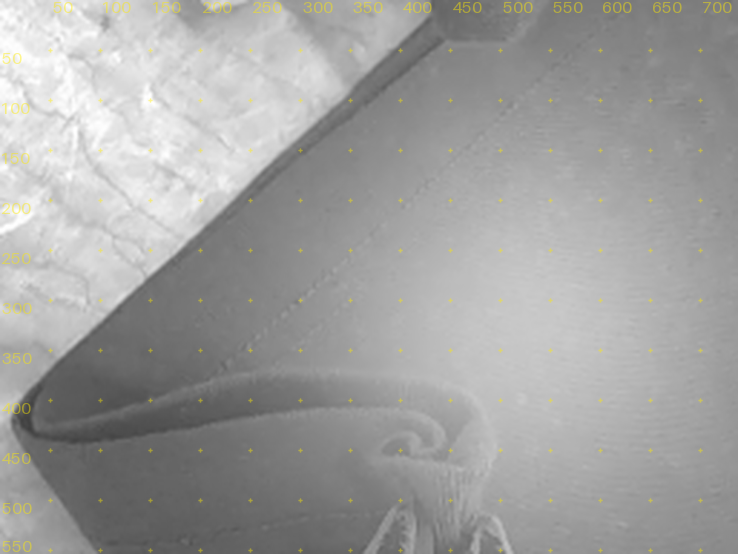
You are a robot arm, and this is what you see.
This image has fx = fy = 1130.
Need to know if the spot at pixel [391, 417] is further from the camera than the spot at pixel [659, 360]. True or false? False
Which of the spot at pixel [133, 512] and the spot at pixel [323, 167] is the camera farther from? spot at pixel [323, 167]
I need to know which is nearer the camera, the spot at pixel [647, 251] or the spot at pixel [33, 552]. spot at pixel [33, 552]
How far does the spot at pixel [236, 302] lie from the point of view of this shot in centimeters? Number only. 20.1
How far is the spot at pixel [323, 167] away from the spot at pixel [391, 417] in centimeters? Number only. 5.3
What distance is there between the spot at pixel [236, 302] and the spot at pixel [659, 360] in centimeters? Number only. 10.6
